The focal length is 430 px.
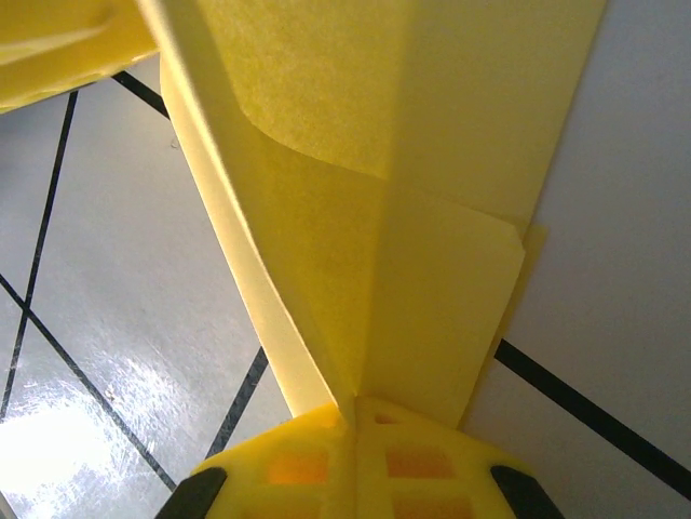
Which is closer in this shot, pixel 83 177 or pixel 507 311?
pixel 507 311

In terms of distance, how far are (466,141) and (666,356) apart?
0.05 meters

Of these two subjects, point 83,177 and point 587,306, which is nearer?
point 587,306

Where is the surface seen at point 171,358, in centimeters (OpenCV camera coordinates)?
(-5.1, 2.8, 12.4)

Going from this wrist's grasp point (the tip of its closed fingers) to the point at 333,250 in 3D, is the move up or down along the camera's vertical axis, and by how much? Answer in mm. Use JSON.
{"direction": "up", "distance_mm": 37}

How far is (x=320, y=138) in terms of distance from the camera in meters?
0.09

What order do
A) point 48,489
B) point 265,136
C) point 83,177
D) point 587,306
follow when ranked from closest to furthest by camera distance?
1. point 587,306
2. point 265,136
3. point 83,177
4. point 48,489

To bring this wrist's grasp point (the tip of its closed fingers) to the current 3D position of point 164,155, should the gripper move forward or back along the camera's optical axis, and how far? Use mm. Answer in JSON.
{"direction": "forward", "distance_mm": 22}

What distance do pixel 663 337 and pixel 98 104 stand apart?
14.9 cm

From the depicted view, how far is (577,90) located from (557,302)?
0.114 ft

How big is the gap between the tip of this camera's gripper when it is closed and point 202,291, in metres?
0.05

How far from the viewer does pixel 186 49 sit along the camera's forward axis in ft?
0.30

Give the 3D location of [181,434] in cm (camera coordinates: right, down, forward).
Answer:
(-4.9, 5.1, 12.6)

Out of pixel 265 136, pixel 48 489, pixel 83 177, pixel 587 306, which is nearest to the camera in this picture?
pixel 587 306

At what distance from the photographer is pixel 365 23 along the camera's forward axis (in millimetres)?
78

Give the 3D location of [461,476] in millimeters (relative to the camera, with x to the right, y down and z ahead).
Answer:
(17, 30, 61)

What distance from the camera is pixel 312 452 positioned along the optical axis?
0.232 feet

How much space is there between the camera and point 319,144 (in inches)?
3.44

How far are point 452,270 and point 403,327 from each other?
0.051 ft

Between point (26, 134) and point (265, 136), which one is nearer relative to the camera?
point (265, 136)

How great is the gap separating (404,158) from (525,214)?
24 millimetres

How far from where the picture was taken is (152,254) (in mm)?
123

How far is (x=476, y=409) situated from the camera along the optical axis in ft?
0.27

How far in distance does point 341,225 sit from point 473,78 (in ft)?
0.12

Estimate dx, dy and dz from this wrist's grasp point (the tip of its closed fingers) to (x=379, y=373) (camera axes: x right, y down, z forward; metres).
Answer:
(0.005, -0.011, -0.003)

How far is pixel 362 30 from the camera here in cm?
7.8

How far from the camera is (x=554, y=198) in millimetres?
71
